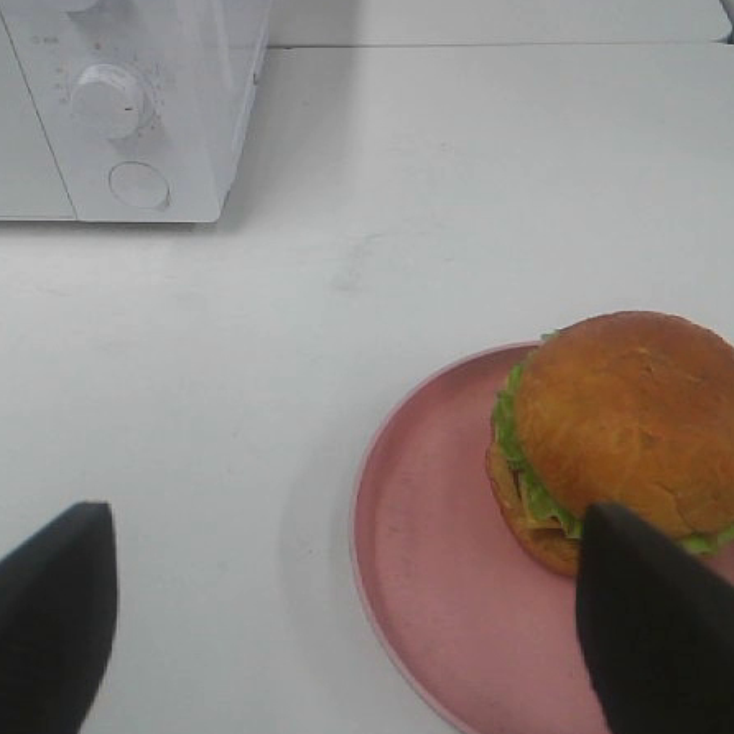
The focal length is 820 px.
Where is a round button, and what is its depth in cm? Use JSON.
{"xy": [139, 186], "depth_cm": 50.9}
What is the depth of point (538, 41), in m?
0.693
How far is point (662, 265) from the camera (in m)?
0.509
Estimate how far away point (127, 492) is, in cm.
41.3
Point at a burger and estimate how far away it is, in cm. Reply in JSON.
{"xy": [636, 410], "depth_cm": 30.7}
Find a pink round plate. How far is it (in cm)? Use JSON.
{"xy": [474, 622], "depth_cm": 35.3}
